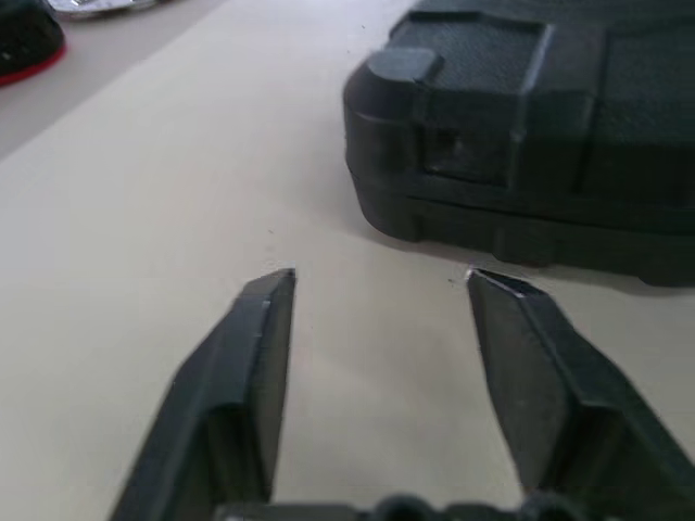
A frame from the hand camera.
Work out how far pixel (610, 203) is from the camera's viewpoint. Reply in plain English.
The z-distance from the camera to pixel (610, 203) is 122 millimetres.
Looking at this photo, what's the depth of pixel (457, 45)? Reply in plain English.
Along the camera's viewing axis, pixel (457, 45) is 153 millimetres out.
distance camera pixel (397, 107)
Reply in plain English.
Measured from the camera, pixel (397, 107) is 135 millimetres away.
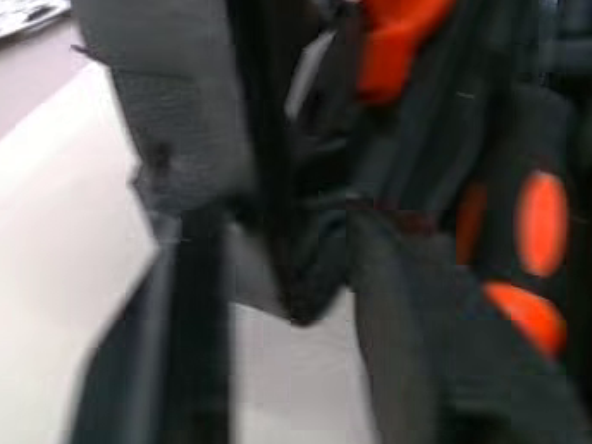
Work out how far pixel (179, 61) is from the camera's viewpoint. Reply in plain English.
The z-distance from the camera to pixel (179, 61) is 89 millimetres.
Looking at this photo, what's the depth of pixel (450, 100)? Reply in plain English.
Along the camera's viewing axis, pixel (450, 100) is 150 millimetres out.
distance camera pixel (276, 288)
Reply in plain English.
Measured from the camera, pixel (276, 288) is 111 millimetres away.
